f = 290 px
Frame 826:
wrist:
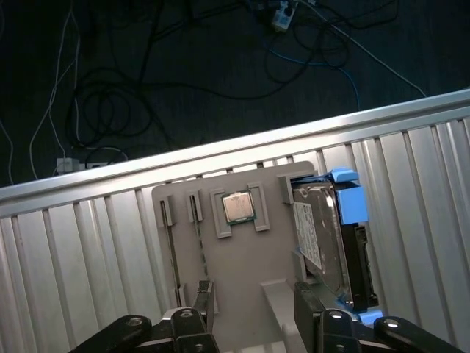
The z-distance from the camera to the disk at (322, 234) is 0.250 m.
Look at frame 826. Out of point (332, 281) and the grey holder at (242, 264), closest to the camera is point (332, 281).
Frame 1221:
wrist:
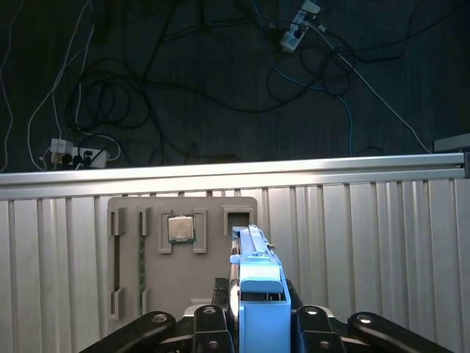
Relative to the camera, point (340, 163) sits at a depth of 0.420 m.
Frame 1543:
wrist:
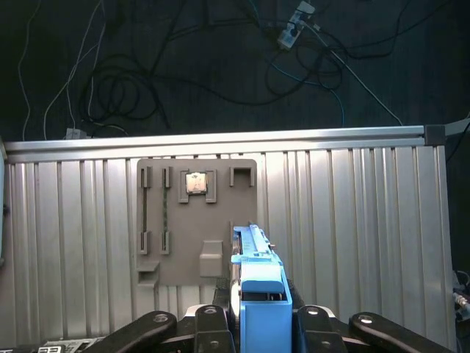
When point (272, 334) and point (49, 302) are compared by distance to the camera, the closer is point (272, 334).
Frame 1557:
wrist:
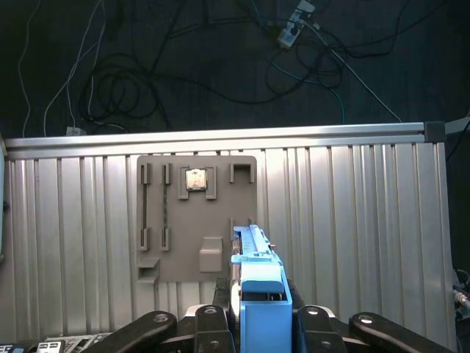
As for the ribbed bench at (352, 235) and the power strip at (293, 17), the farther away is the power strip.
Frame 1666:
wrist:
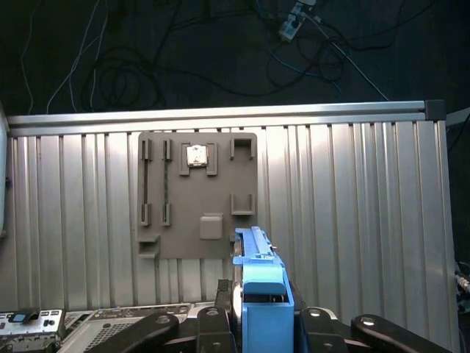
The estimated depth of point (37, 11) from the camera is 1.360 m.
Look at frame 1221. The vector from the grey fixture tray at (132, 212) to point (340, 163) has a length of 0.303 m.
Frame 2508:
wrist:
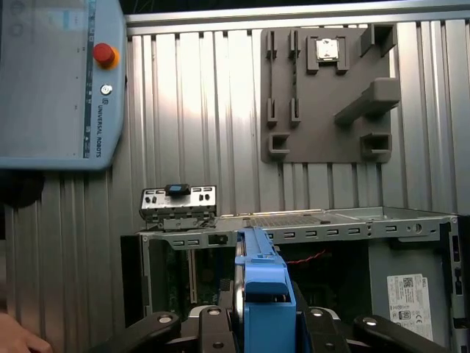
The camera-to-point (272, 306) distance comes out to 0.107 m.
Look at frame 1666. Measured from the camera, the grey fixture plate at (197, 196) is 0.501 m away.
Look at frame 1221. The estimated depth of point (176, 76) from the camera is 1.248 m.
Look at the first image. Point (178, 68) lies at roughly 1.211 m from the camera.
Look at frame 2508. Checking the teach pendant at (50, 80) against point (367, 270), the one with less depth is point (367, 270).
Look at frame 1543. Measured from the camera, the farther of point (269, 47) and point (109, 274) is point (269, 47).
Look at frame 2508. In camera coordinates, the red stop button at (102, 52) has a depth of 0.424 m.
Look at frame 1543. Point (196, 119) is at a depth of 1.345 m.
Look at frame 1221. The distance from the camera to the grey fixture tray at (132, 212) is 0.400 m.
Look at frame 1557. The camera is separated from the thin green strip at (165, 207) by 0.496 m.
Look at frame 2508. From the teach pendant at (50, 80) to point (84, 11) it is 0.122 m.
